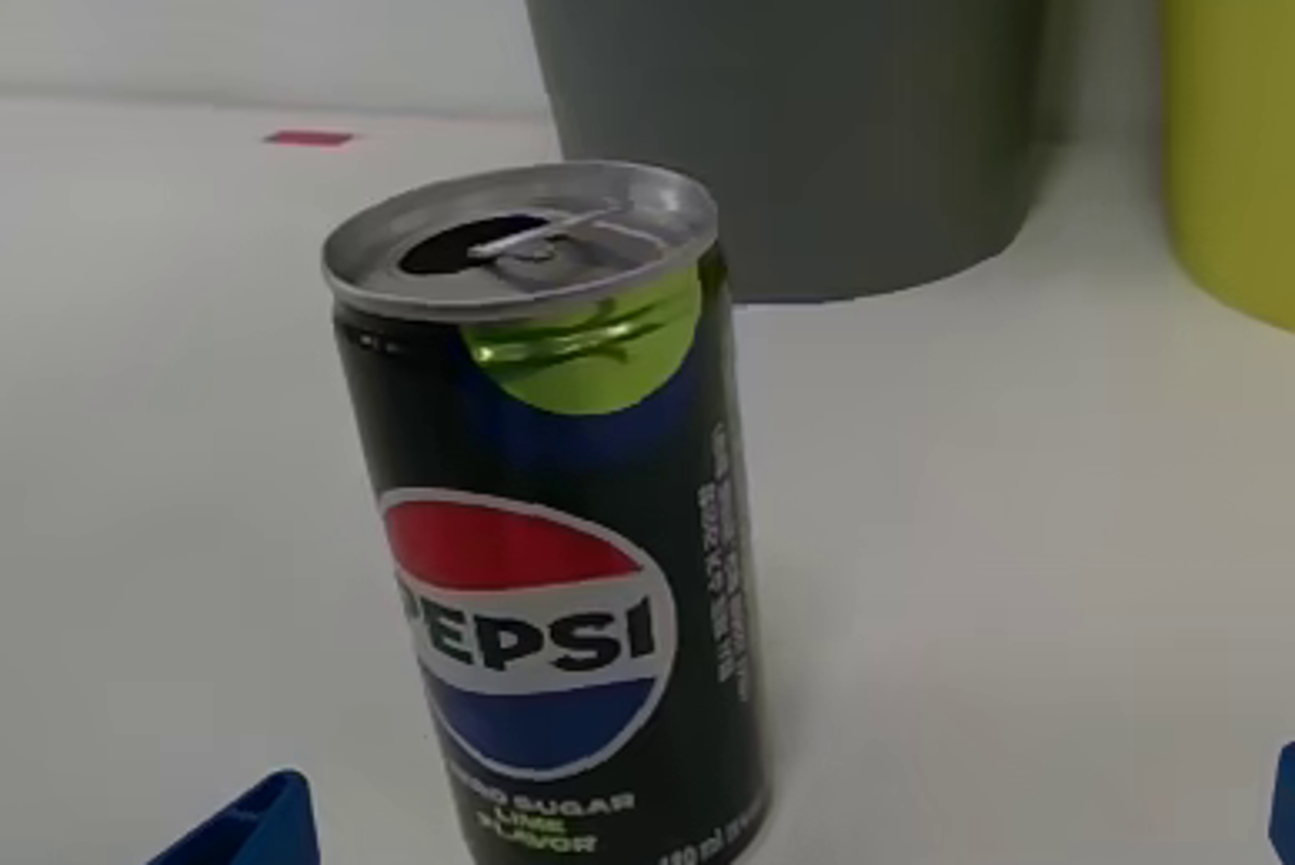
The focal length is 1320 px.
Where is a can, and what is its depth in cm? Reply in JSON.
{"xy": [549, 425], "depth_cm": 15.8}
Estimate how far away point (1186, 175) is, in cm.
39.3
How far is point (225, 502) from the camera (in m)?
0.319
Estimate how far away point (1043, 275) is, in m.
0.415
